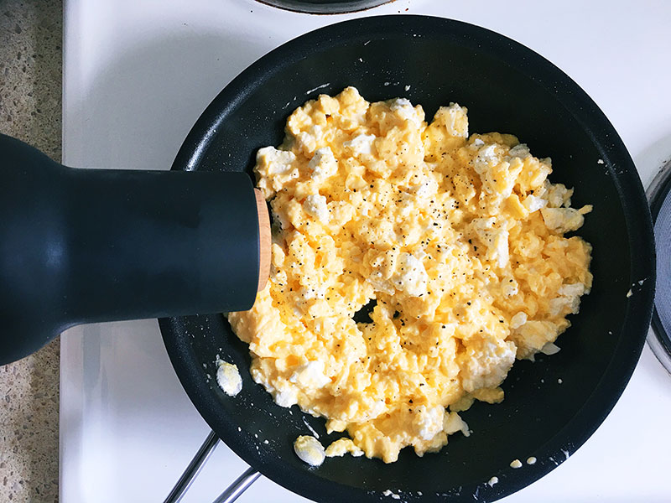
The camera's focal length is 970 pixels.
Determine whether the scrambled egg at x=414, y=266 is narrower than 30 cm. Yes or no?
Yes.

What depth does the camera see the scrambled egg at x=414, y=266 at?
Approx. 0.513 m.

